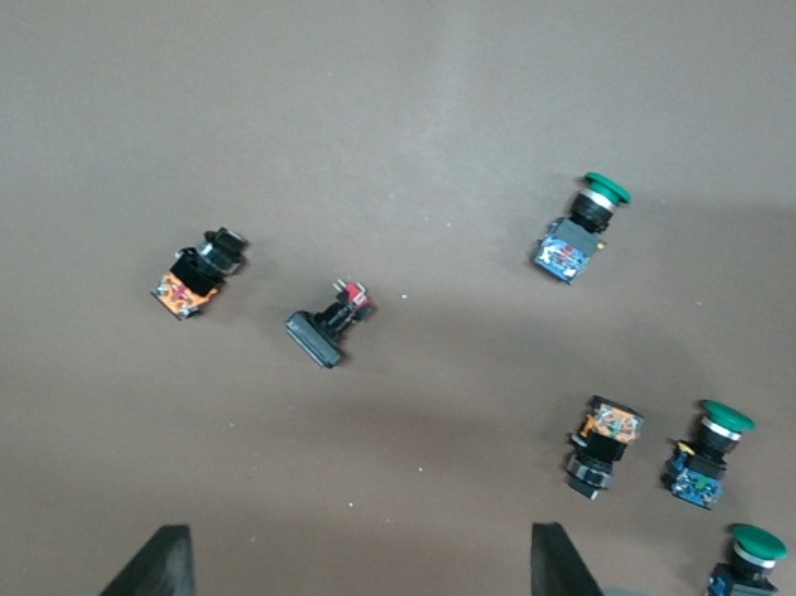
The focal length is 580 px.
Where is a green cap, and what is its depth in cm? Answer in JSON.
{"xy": [598, 183], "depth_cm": 41.5}
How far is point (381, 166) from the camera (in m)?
0.448
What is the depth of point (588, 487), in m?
0.452
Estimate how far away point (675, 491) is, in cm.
44.9
